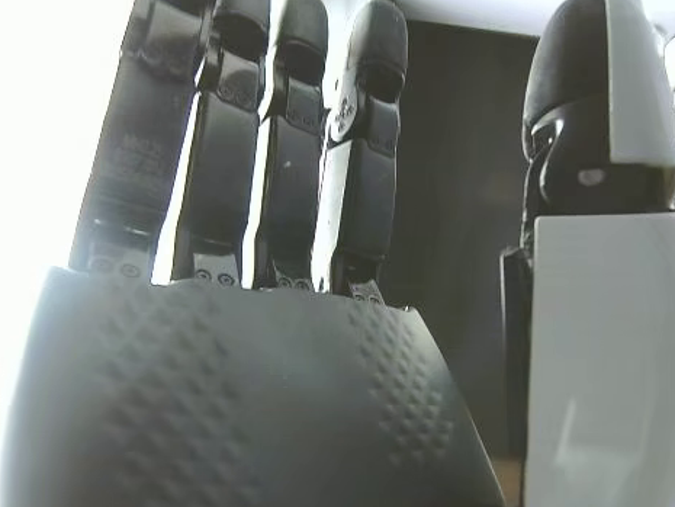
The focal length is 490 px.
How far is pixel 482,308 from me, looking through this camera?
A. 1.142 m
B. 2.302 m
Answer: A
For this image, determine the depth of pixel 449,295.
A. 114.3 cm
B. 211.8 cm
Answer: A
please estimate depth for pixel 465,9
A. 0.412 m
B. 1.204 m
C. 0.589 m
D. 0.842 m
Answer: D
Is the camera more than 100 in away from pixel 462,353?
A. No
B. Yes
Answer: A
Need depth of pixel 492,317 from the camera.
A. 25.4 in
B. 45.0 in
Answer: B
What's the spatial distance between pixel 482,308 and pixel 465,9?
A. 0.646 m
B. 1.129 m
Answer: A
